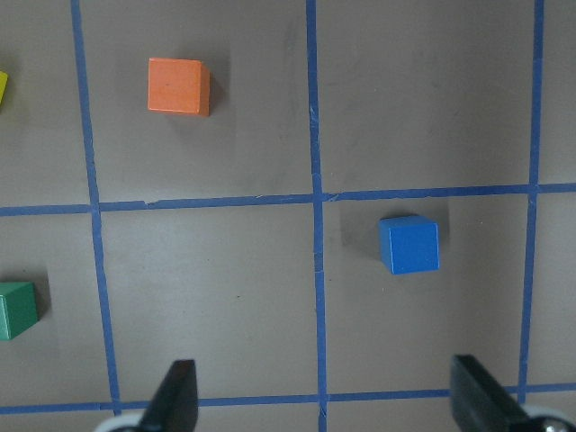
[request] Could you estimate how far the spot at (x=316, y=124) is from the camera? A rough figure will do. Write numbers in words.
[reply] Four hundred forty-eight millimetres.
[request] Please tell me the depth of the spot at (x=553, y=107) as seen from the camera. A rough figure will do. Write numbers in words.
[reply] Four hundred forty-six millimetres.
[request] What's the distance between the spot at (x=553, y=107) and the spot at (x=381, y=76)? A rough figure will do. Write numbers in words.
[reply] One hundred eighty-nine millimetres.
[request] Depth to the spot at (x=91, y=13), please. A rough figure will do. Write numbers in words.
[reply] Four hundred thirty millimetres.
